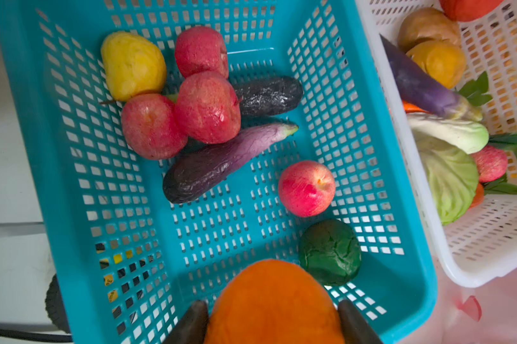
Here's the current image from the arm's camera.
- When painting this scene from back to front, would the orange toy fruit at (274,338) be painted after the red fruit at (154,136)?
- yes
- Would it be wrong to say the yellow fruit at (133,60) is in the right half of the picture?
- yes
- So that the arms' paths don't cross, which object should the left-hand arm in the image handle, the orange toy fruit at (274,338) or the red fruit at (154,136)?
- the red fruit
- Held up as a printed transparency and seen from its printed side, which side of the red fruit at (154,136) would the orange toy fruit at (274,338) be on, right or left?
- right
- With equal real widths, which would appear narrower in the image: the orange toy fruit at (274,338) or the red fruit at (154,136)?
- the red fruit
